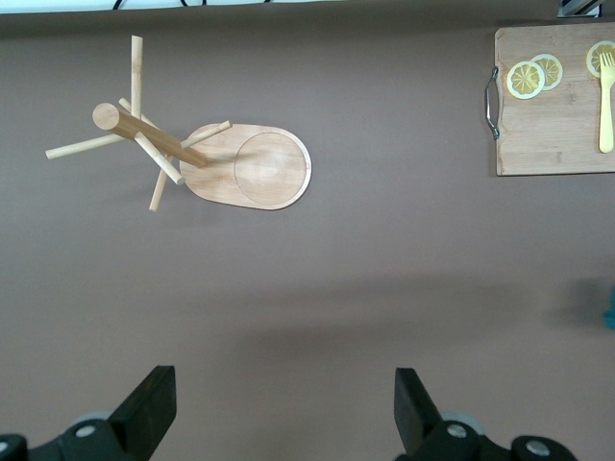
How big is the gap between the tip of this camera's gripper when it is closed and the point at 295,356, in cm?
50.2

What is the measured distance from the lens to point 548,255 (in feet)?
2.069

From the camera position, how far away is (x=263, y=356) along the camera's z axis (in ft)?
2.112

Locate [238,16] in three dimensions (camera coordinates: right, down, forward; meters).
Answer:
(-0.118, -0.359, 0.608)

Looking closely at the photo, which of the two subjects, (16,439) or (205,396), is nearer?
(16,439)

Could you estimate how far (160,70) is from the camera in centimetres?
61.4

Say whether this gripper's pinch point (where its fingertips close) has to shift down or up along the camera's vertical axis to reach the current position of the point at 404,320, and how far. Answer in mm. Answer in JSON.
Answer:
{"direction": "down", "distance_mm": 85}

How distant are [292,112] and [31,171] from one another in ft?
1.490

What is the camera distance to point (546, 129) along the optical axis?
0.601 meters

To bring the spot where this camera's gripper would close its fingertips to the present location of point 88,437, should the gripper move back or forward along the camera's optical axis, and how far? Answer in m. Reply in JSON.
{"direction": "back", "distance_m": 0.064}

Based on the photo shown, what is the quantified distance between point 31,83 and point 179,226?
341mm

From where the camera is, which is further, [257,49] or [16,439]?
[257,49]

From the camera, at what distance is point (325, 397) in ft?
2.126

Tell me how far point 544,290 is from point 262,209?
50.1 centimetres

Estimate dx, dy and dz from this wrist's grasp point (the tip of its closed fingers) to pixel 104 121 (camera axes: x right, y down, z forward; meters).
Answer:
(-0.183, -0.168, 0.182)

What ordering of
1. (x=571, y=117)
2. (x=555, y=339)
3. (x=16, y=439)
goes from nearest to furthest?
(x=16, y=439) < (x=571, y=117) < (x=555, y=339)

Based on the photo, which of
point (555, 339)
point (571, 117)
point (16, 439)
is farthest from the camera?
point (555, 339)

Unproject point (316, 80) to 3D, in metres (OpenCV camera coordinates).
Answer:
(0.010, -0.256, 0.614)

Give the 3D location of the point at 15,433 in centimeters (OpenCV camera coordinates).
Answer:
(-51.9, 35.1, 65.4)

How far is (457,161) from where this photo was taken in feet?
2.039

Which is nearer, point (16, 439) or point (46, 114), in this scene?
point (16, 439)

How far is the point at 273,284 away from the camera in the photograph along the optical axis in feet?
2.086

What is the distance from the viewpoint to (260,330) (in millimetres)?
641

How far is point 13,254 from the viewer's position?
2.082 ft

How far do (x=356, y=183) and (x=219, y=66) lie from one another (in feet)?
0.978

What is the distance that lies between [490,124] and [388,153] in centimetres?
17.4

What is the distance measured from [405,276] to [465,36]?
1.338 ft
